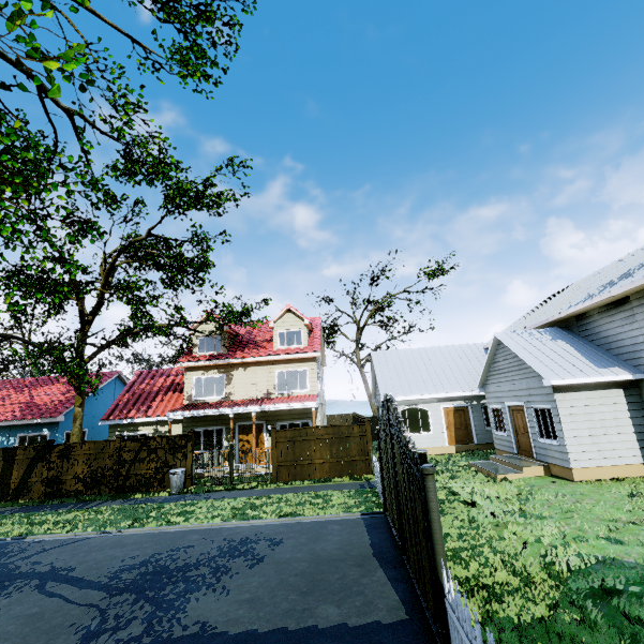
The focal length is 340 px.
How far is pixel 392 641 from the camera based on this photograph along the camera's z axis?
4.97 meters

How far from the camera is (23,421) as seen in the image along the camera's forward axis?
21.0m

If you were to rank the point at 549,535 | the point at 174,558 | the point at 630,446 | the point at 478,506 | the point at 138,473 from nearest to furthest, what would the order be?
the point at 549,535, the point at 174,558, the point at 478,506, the point at 630,446, the point at 138,473

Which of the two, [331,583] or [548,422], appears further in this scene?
[548,422]

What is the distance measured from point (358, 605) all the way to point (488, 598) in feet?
6.97

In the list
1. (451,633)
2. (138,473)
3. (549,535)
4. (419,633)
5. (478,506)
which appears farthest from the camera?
(138,473)

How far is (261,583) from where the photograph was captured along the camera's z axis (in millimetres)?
6966

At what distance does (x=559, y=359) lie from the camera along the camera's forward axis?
42.8 ft

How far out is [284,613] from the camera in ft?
19.3

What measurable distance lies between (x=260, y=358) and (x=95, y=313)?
9216 mm

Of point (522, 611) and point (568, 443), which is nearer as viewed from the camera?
point (522, 611)

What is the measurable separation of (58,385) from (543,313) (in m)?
32.2

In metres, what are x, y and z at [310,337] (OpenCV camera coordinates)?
(-0.74, 0.99, 22.33)

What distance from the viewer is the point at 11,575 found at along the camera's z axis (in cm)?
839

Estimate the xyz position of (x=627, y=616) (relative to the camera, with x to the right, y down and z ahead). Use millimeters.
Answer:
(4406, 4250, 4906)

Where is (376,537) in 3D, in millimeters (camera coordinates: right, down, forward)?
(1411, 5526, 8849)

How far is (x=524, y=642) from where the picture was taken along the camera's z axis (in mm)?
4490

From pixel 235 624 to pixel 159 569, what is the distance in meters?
3.36

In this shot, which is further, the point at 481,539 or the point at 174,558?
the point at 174,558

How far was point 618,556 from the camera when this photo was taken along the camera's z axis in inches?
248

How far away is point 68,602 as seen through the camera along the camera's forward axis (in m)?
6.89

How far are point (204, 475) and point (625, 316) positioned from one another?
19632 millimetres

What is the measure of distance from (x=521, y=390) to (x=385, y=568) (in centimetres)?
1037
